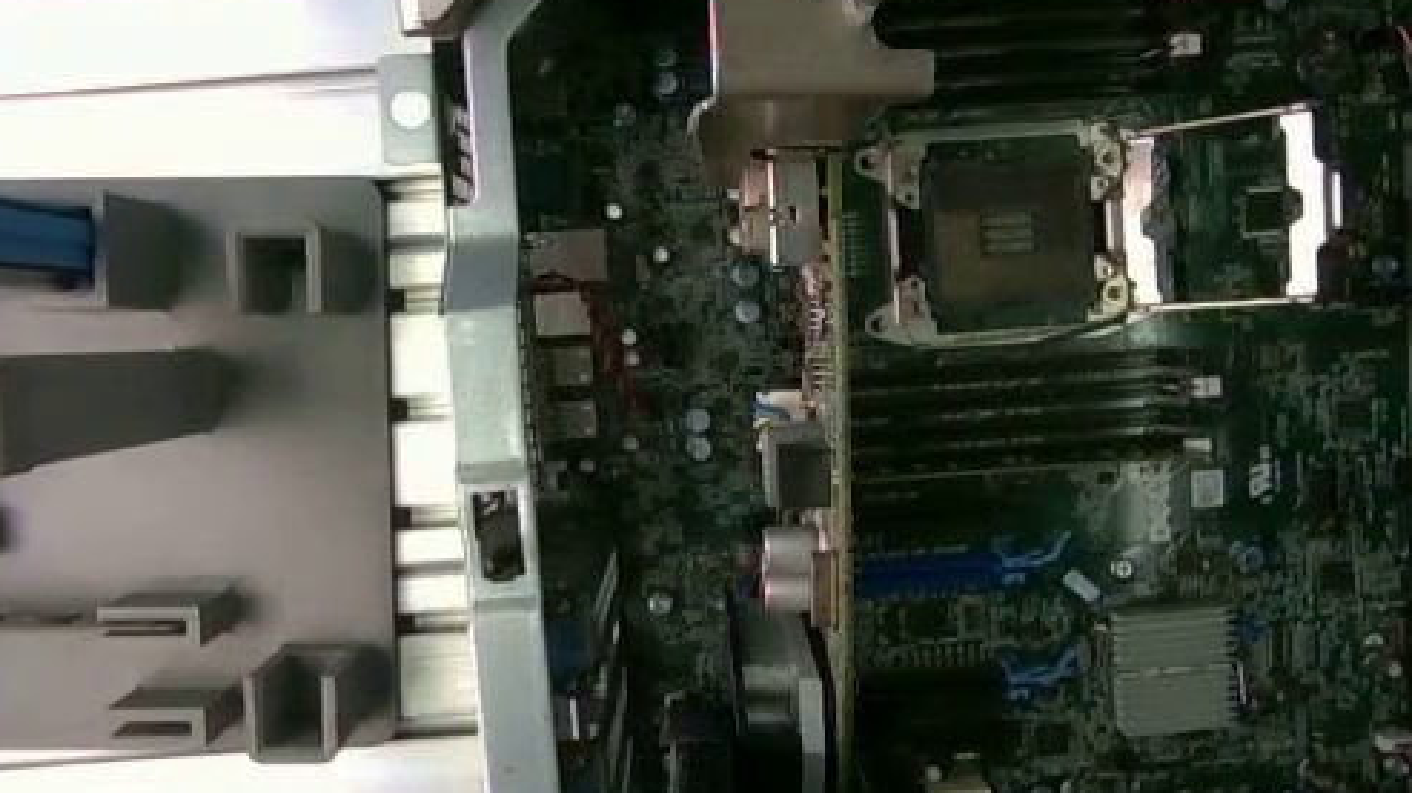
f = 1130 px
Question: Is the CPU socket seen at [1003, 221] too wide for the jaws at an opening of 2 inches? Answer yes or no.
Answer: yes

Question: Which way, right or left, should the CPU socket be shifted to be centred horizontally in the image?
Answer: left

